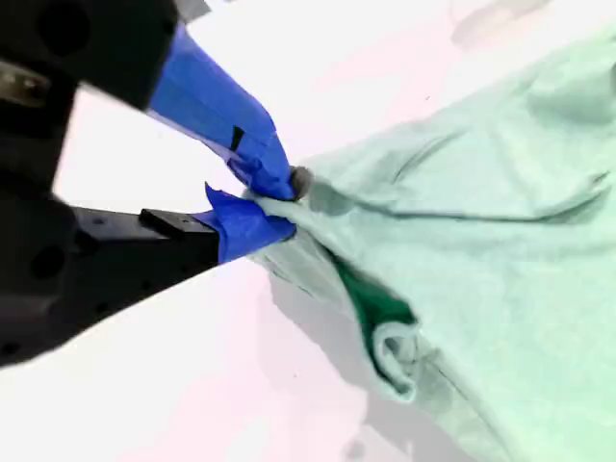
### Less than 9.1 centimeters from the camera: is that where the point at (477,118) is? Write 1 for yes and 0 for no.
0

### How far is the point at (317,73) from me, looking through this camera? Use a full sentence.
The camera sees the point at (317,73) at a depth of 25.7 centimeters.

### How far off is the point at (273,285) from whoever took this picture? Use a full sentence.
The depth at the point at (273,285) is 21.0 centimeters.

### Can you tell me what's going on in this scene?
A black robotic gripper with blue covering on its fingertips reaches in from the left and holds the edge of a light green cloth. The cloth is wrinkled and folded, with a darker green patch showing inside one fold. It lies on a bright white surface.

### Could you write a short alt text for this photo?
A black gripper with blue-wrapped fingertips pinches a piece of mint green cloth on a white surface.

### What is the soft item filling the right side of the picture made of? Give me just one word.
Fabric

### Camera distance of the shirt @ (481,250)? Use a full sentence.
The distance between the lens and the shirt @ (481,250) is 14.4 centimeters.

